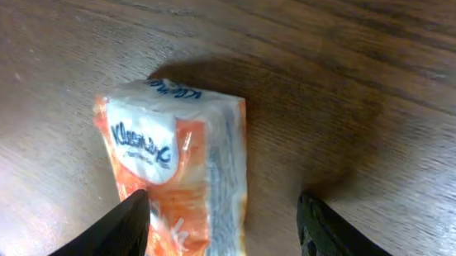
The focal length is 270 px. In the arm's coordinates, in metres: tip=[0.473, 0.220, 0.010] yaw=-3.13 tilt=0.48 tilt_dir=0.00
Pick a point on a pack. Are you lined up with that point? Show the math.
Pack: at (177, 164)
Spot straight below the gripper: (221, 204)
Gap right in the image ≈ -0.008 m
Gap up in the image ≈ 0.023 m
Image right, in the arm's axes = (cos(yaw), sin(yaw)) = (cos(-3.13), sin(-3.13)) = (-1.000, -0.012)
Image up, in the arm's axes = (-sin(yaw), cos(yaw)) = (0.012, -1.000)
Move = gap right × image right + gap up × image up = -0.008 × (-1.000, -0.012) + 0.023 × (0.012, -1.000) = (0.008, -0.023) m
Target = tip + move = (0.473, 0.220) + (0.008, -0.023) = (0.481, 0.197) m
Distance to move = √(0.008² + (-0.023)²) = 0.024 m
Lined up (within 0.02 m)? 0.024 ≥ 0.02, so no
